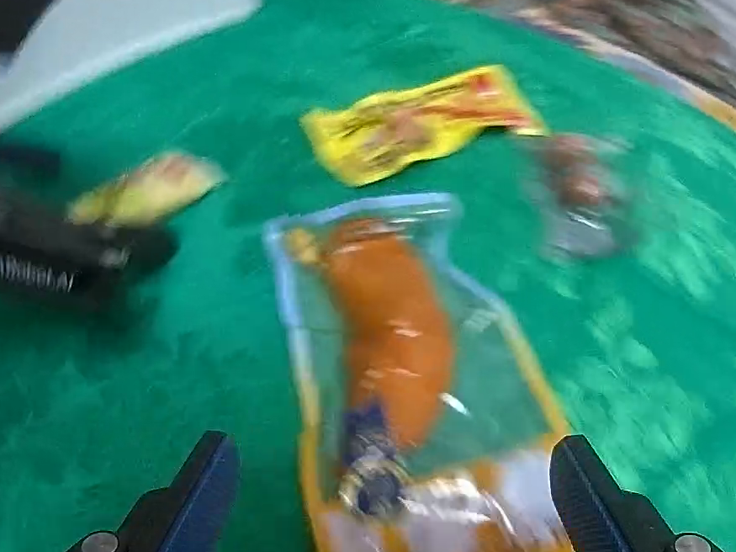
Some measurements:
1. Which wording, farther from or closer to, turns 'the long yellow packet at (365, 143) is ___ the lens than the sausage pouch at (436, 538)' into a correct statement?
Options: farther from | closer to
farther from
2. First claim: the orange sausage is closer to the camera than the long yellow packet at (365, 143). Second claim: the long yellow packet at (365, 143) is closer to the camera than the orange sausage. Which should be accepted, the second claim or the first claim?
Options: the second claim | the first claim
the first claim
